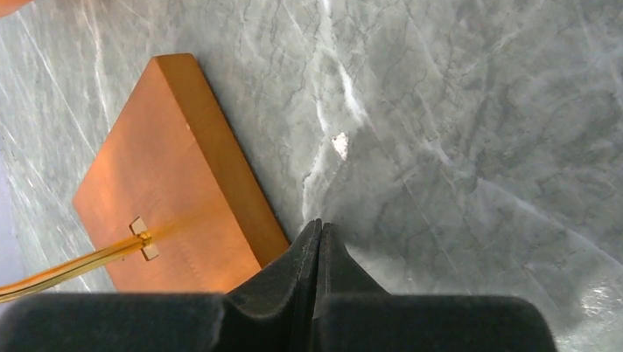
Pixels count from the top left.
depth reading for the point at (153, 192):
205 mm
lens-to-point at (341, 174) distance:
140 mm
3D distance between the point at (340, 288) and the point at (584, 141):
67 mm
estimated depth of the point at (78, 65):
271 mm
